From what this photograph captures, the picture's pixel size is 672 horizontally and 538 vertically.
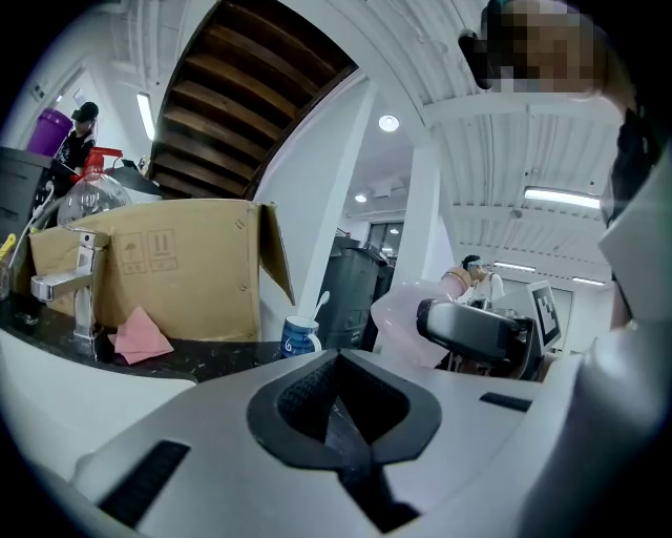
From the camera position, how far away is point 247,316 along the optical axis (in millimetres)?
319

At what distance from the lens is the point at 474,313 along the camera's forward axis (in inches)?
3.17

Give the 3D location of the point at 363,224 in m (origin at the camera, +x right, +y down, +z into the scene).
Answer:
(0.887, -1.418, 4.880)

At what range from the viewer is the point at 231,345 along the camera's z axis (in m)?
0.293

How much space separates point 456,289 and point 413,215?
55.13 inches

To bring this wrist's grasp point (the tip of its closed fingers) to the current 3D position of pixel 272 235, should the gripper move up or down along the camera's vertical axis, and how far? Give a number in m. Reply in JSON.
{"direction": "up", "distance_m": 0.124}

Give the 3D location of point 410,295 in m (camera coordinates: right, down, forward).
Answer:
(0.065, 0.024, 0.131)

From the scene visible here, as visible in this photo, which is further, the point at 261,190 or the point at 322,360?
the point at 261,190

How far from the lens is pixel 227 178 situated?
1.637 metres

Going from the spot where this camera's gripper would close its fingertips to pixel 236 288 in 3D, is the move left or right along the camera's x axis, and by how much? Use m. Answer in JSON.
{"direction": "left", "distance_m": 0.206}

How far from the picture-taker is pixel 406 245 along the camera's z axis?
4.248 ft

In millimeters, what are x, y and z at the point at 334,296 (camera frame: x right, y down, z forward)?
(-9, 167, 937)

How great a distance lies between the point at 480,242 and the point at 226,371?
4.916 meters

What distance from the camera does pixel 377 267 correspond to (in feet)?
3.904

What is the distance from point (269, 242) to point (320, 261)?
1.291 ft

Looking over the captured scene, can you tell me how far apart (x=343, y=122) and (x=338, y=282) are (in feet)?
3.578

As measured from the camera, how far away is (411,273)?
3.982ft

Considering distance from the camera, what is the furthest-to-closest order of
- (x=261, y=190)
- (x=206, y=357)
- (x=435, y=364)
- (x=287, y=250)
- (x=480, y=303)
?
1. (x=261, y=190)
2. (x=287, y=250)
3. (x=206, y=357)
4. (x=480, y=303)
5. (x=435, y=364)

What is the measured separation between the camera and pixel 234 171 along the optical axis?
4.906 feet

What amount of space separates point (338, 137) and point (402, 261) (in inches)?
41.47

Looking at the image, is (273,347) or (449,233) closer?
(273,347)

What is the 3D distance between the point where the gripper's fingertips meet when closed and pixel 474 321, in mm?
88

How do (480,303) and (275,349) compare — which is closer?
(480,303)

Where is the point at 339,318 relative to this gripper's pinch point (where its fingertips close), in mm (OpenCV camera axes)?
(15, 247, 815)

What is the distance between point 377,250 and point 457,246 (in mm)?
3772

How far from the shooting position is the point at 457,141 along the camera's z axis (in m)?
1.286

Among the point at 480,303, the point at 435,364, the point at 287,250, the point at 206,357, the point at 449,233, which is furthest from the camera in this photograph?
the point at 449,233
